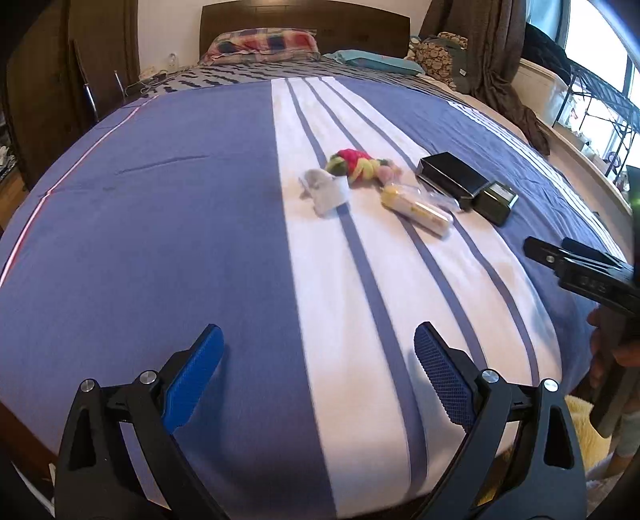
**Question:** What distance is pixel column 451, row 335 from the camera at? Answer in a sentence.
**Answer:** It's about 13.0 centimetres away.

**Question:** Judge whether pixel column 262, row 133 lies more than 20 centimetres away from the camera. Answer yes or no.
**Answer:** Yes

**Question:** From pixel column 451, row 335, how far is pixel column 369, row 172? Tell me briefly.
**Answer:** Straight line: 15.7 centimetres.

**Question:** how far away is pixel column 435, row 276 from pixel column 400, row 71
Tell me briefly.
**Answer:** ~151.2 centimetres

